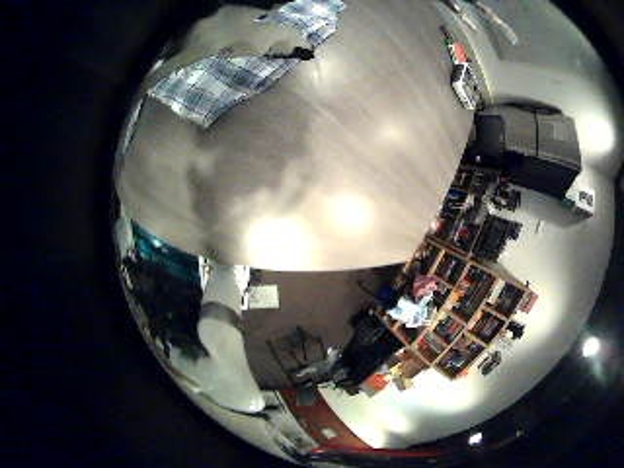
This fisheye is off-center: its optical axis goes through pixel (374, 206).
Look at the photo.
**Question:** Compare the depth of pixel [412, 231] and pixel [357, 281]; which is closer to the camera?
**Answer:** Pixel [412, 231].

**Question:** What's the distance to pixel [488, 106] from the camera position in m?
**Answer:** 1.32 metres.

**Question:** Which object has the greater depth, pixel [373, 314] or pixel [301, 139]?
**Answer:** Pixel [373, 314].

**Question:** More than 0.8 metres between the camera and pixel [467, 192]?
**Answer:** Yes.

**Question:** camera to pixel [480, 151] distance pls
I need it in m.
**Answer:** 1.22 metres.

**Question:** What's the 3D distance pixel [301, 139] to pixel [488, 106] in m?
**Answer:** 2.26 metres.

